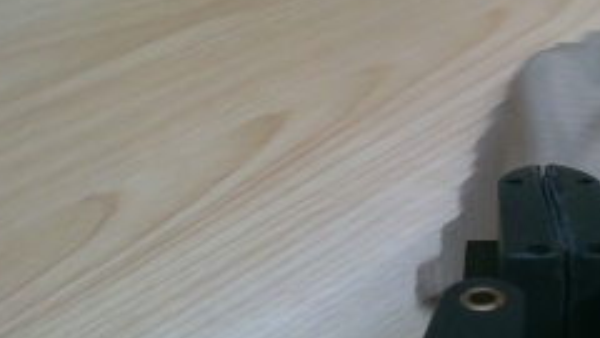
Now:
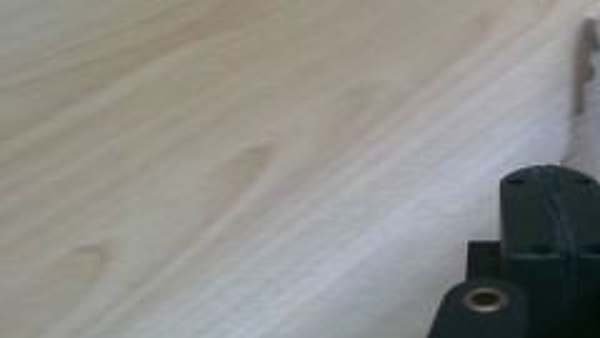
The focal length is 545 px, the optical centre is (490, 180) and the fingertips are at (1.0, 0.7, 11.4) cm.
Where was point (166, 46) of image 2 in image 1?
[193, 19]
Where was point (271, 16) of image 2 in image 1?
out of view
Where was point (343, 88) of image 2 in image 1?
[360, 67]
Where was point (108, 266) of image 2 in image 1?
[116, 214]
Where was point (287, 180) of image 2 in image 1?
[299, 145]
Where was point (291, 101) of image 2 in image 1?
[308, 75]
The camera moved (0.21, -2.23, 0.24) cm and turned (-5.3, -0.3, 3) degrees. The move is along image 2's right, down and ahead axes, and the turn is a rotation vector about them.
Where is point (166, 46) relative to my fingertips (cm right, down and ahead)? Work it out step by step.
Match in image 1: (193, 19)
Lens distortion: small
Without the rotation = (193, 19) rotated by (5.3, 0.3, -3) degrees = (178, -21)
Shift in y = -21 − 46 = -67 px
Pixels from centre = -21 − 180 = -201 px
Depth = (focal length × move down − pixels from centre × move ahead) ÷ shift = (545 × (-2.23) − (-201) × 0.24) ÷ (-67) = (-1215.35 − (-48.24)) ÷ (-67) = -1167.11 ÷ (-67) = 17.4 cm
Right of the camera = (x − centre x) × depth ÷ focal length = (166 − 490) × 17.4 ÷ 545 = -10.3 cm
Down from the camera = (y − centre y) × depth ÷ focal length = (46 − 180) × 17.4 ÷ 545 = -4.3 cm
Offset = (right, down, depth) − fingertips = (-10.3, -4.3, 17.4) − (1.0, 0.7, 11.4) = (-11.3, -5.0, 6.0) cm
Between the fingers? no
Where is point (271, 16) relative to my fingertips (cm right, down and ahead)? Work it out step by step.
Match in image 1: out of view, so can't triangulate
Estimated depth ≈ 18.4 cm
Right of the camera = (x − centre x) × depth ÷ focal length = (271 − 490) × 18.4 ÷ 545 = -7.4 cm
Down from the camera = (y − centre y) × depth ÷ focal length = (16 − 180) × 18.4 ÷ 545 = -5.5 cm
Offset = (right, down, depth) − fingertips = (-7.4, -5.5, 18.4) − (1.0, 0.7, 11.4) = (-8.4, -6.2, 7.0) cm
Between the fingers? no
